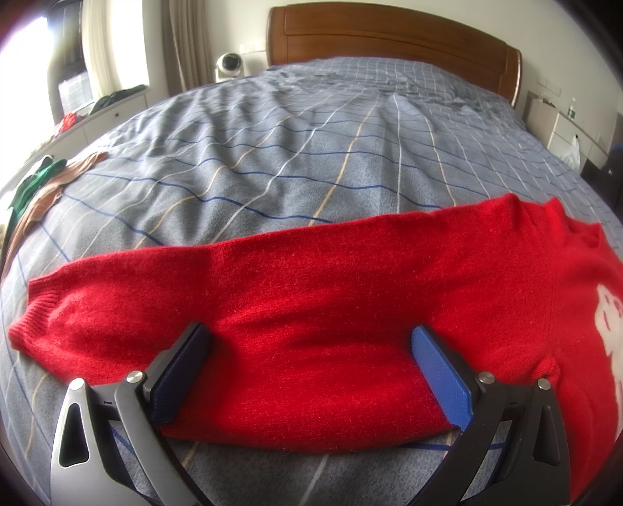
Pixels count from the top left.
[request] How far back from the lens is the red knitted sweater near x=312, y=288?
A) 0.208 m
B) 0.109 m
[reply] B)
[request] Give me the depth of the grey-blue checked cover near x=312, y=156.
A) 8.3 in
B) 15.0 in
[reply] A)
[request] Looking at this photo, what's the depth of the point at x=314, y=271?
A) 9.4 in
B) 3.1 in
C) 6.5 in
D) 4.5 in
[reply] D)
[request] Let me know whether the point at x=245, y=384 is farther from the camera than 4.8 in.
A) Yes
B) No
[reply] B)
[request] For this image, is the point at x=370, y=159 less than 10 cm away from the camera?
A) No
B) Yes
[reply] A)
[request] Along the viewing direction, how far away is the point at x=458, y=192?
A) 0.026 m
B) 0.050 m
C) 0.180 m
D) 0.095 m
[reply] C)
